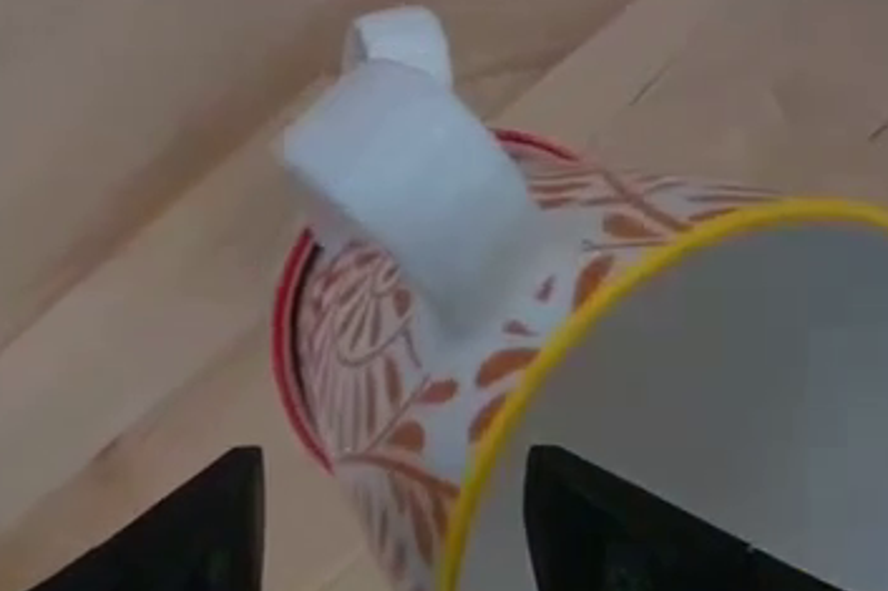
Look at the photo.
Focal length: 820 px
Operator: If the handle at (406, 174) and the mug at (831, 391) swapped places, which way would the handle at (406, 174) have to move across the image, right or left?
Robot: right
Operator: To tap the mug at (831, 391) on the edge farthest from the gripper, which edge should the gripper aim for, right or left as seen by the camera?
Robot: right
